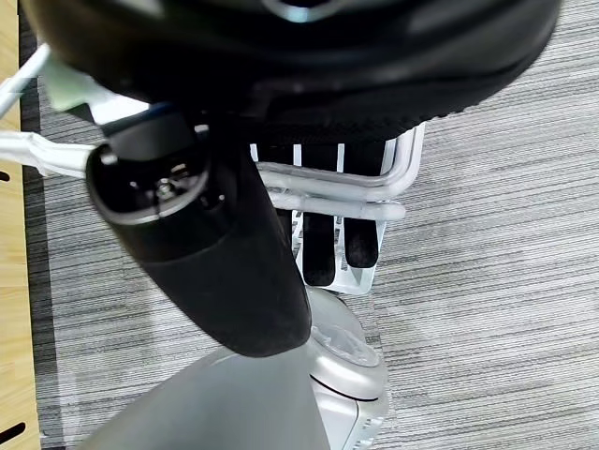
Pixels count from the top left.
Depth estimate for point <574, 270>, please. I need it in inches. 21.3 in
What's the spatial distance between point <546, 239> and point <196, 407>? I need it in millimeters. 697 mm
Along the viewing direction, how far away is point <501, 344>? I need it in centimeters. 53.7 cm
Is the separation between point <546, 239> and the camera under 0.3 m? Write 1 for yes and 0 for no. 0
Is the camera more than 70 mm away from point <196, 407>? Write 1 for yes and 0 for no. 1
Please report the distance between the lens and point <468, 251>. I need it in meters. 0.563 m
